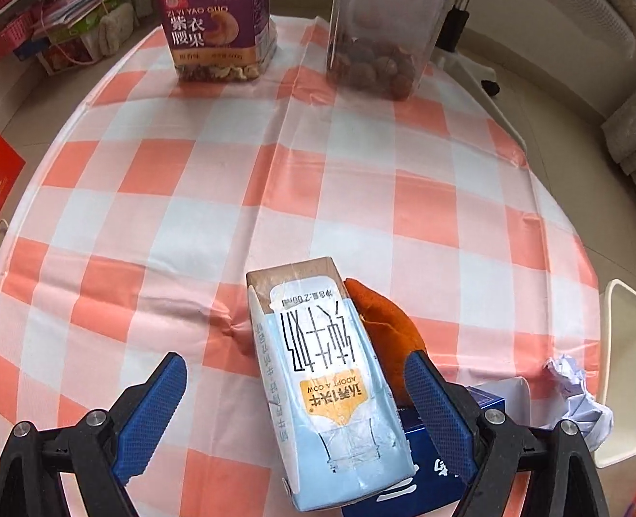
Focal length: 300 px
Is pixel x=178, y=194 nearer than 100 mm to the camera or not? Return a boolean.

false

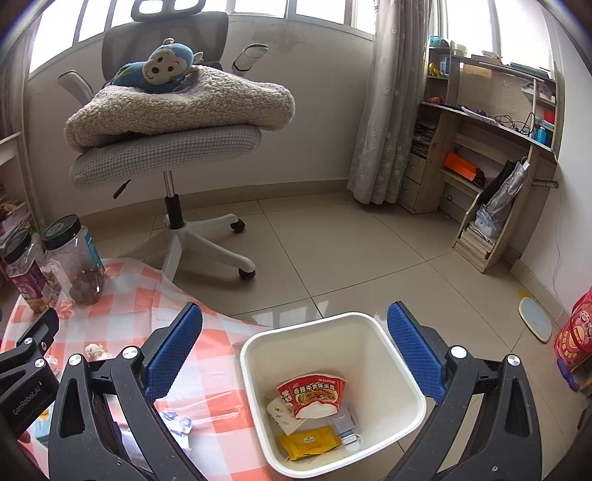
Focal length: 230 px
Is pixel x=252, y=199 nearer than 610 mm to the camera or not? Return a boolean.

false

